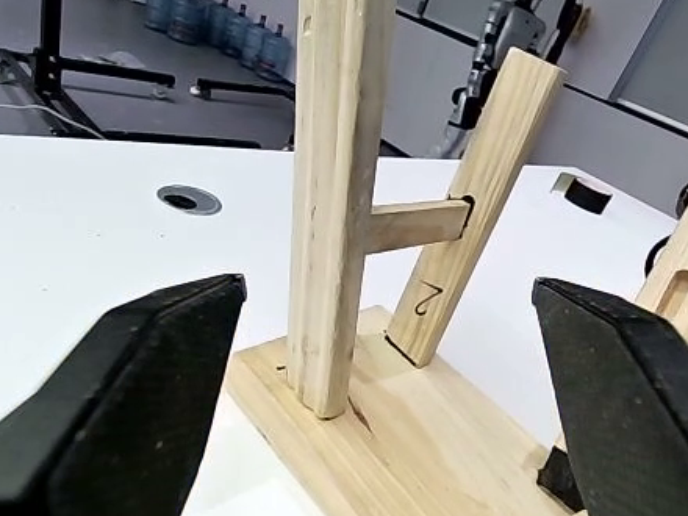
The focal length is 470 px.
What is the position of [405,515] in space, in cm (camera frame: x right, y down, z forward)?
(3.1, 12.6, 23.3)

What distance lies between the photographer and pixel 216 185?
1.740 feet

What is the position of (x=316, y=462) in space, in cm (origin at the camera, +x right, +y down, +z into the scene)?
(-1.3, 10.5, 24.9)

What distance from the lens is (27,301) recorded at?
316 mm

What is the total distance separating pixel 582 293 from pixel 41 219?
407 mm

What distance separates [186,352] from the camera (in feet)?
0.260

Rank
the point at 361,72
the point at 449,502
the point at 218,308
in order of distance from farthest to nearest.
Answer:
the point at 449,502
the point at 361,72
the point at 218,308

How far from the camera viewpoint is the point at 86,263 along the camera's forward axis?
0.361m

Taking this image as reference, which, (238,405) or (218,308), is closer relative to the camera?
(218,308)

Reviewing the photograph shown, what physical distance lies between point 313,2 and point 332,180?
2.75 inches

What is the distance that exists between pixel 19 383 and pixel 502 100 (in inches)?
12.25

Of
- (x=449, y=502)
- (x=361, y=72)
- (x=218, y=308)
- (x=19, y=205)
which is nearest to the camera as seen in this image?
(x=218, y=308)

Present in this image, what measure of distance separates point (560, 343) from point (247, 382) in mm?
236

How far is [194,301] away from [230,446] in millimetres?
210

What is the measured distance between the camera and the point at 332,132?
0.201 m

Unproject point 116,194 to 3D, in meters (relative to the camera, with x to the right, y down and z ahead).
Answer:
(-0.201, -0.057, 0.452)

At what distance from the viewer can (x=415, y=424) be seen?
0.938 ft

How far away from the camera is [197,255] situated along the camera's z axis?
41.0cm

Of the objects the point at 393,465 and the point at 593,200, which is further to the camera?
the point at 593,200

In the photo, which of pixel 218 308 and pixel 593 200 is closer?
pixel 218 308

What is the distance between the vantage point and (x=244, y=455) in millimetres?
266

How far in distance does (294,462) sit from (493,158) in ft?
0.698

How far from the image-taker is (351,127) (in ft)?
0.637
